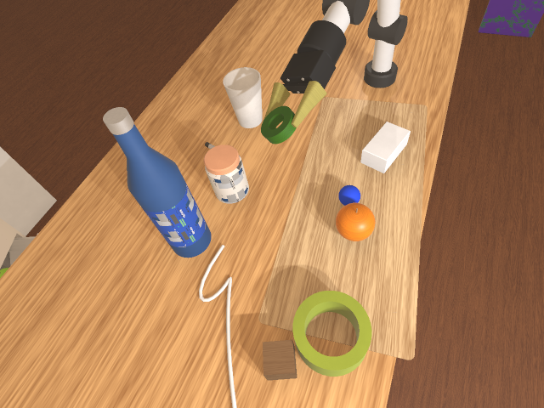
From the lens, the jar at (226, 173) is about 62.7 cm away.
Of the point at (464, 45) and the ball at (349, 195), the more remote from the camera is the point at (464, 45).
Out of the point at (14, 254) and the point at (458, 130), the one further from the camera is the point at (458, 130).
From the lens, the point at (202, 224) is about 61.3 cm away.
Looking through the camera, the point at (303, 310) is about 51.4 cm away.
